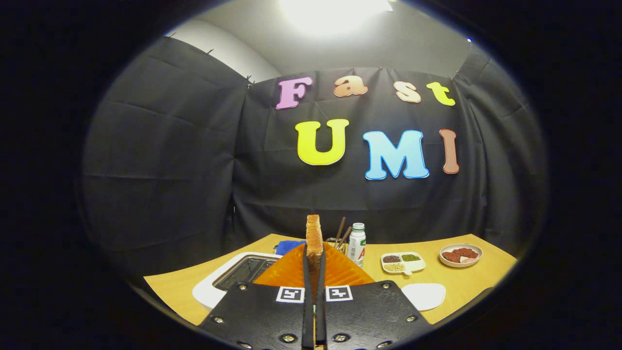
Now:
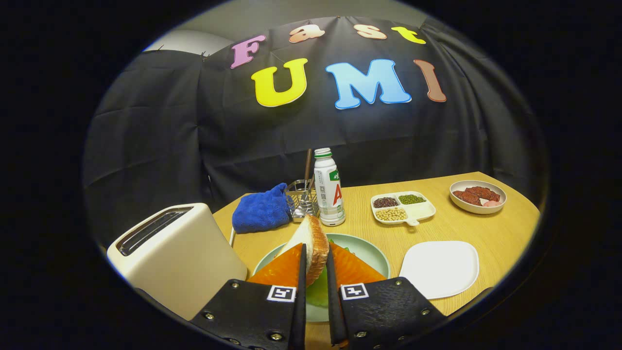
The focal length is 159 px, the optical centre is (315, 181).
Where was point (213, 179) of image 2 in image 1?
[239, 211]
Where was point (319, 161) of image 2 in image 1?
[355, 232]
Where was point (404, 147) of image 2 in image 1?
[413, 214]
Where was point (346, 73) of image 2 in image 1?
[379, 144]
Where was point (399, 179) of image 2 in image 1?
[405, 241]
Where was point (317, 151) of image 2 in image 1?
[353, 225]
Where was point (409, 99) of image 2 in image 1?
[427, 174]
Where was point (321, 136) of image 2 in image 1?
[348, 200]
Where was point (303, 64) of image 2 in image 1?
[345, 126]
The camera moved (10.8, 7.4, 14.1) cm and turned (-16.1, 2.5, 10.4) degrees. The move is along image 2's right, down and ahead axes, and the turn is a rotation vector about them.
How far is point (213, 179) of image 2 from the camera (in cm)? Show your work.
In image 1: (239, 211)
Lens distortion: too large to triangulate
Estimated depth ≈ 85.8 cm
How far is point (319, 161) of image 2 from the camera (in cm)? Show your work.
In image 1: (355, 232)
Lens distortion: too large to triangulate
Estimated depth ≈ 34.2 cm
